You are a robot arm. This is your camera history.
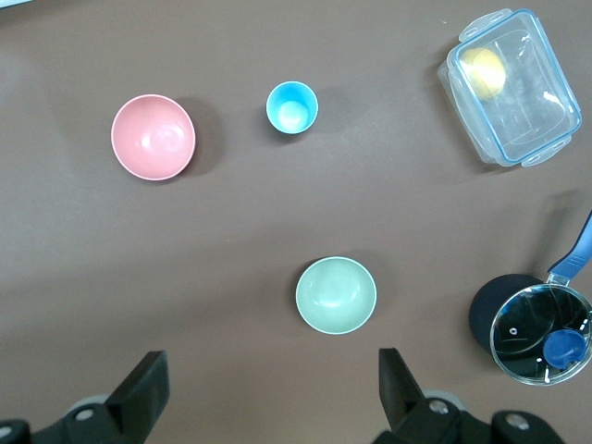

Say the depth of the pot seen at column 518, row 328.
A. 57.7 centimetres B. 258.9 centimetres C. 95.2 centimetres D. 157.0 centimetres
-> A
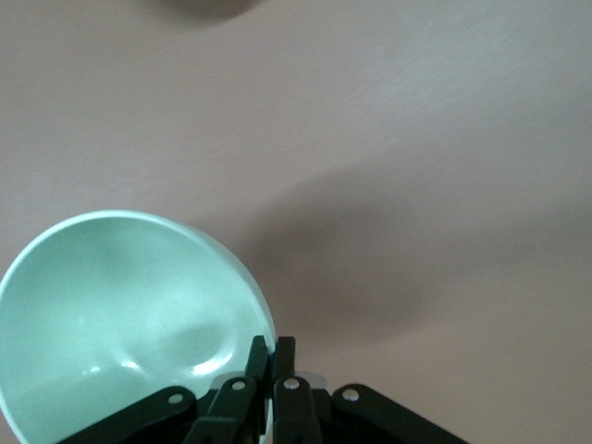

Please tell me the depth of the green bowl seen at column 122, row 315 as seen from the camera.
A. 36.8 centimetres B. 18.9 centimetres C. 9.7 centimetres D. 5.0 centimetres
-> B
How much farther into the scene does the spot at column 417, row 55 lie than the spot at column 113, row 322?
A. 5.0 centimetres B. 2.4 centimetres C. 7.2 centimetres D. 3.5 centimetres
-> A
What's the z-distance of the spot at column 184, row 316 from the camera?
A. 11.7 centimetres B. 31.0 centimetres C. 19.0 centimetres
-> C
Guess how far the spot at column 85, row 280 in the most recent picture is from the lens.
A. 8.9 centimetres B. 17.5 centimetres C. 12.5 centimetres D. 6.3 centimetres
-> B
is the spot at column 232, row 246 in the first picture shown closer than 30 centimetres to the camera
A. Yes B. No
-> B
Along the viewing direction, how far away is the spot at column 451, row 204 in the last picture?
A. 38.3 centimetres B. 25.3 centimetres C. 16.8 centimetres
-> B
